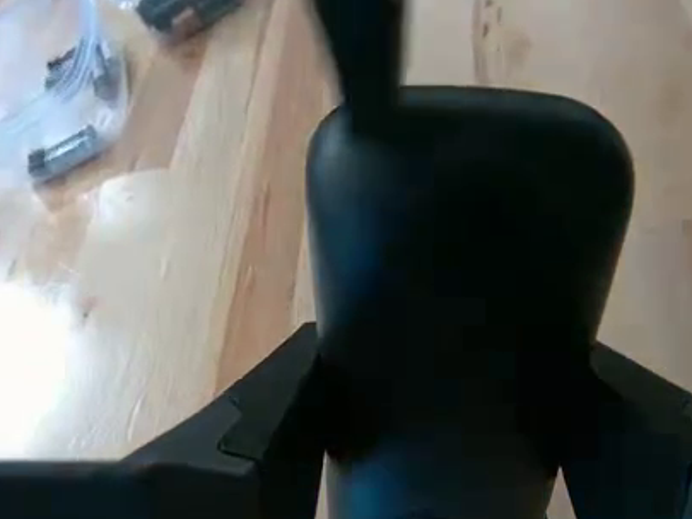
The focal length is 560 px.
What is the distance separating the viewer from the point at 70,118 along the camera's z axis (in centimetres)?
37.1

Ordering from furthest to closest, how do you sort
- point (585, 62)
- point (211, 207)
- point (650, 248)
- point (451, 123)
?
point (211, 207) → point (585, 62) → point (650, 248) → point (451, 123)

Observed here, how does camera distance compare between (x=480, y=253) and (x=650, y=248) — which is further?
(x=650, y=248)

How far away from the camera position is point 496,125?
6.4 centimetres

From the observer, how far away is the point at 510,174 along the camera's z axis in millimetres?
63

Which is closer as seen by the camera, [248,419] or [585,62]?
[248,419]

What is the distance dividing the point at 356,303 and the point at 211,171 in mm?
234

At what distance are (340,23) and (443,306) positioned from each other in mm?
36

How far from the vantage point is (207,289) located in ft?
0.82

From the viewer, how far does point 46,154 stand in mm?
343

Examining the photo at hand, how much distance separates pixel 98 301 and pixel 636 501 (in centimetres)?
25.5

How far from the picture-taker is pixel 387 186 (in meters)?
0.07

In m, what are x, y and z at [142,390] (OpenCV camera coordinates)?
(-0.083, 0.054, 0.234)

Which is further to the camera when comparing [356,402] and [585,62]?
[585,62]

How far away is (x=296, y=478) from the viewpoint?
2.99 inches

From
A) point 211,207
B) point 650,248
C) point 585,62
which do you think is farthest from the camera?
point 211,207

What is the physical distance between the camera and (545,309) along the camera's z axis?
0.233 feet

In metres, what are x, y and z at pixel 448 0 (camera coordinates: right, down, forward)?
(0.056, -0.140, 0.294)

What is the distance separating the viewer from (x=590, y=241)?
0.219ft

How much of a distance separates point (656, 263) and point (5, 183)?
0.37 m

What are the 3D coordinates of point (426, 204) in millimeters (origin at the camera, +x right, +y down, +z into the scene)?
(10, -7, 65)

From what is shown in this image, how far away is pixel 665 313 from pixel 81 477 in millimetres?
181
